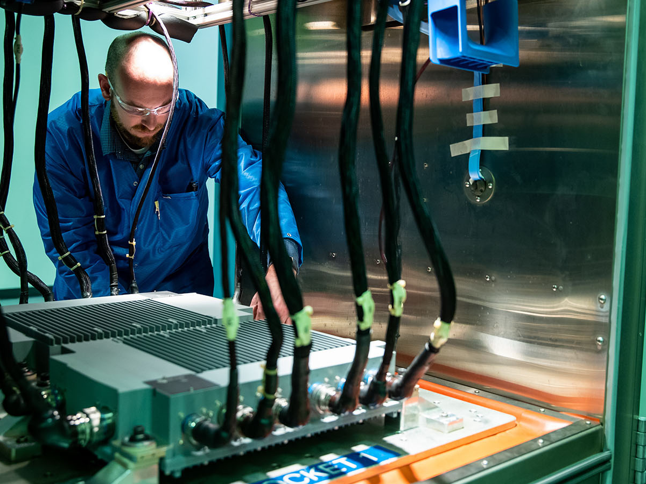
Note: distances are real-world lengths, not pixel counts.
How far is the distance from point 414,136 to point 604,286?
1.47ft

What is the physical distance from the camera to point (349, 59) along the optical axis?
2.13 ft

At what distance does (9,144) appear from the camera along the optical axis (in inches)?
37.3

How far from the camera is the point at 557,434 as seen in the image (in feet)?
2.82

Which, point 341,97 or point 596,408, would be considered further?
point 341,97

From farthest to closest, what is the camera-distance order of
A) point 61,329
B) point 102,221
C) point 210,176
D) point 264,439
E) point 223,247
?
point 210,176 > point 102,221 > point 61,329 > point 264,439 > point 223,247

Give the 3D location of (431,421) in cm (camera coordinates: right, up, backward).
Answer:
(14, -24, -84)

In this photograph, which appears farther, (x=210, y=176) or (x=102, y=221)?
(x=210, y=176)

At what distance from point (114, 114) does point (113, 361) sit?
48.7 inches

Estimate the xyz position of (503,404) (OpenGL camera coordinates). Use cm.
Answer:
(29, -26, -102)

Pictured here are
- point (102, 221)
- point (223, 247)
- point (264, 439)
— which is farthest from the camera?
point (102, 221)

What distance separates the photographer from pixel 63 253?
115 centimetres

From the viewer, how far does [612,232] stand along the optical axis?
36.5 inches

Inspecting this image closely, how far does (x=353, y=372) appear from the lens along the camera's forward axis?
2.23 feet

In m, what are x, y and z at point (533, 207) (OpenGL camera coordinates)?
(0.34, 0.06, -1.03)

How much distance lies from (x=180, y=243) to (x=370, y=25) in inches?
36.7

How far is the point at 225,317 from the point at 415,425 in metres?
0.39

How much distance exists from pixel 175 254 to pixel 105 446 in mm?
1312

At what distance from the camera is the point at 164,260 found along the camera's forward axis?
189 centimetres

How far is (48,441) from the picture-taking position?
59 cm

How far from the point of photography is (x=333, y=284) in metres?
1.37

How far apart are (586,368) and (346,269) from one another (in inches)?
21.1
